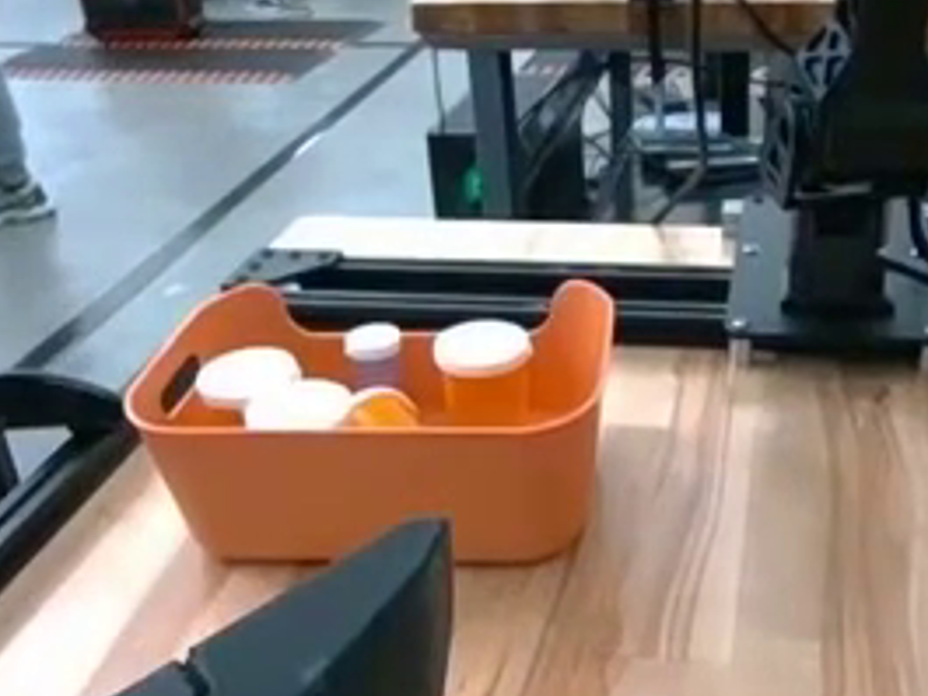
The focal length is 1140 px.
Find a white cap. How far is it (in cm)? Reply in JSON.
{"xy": [478, 348], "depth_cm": 52.5}
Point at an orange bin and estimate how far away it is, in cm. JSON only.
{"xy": [292, 494], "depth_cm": 46.8}
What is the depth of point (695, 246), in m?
0.769
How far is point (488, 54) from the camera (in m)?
1.644
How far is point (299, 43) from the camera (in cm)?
472.1
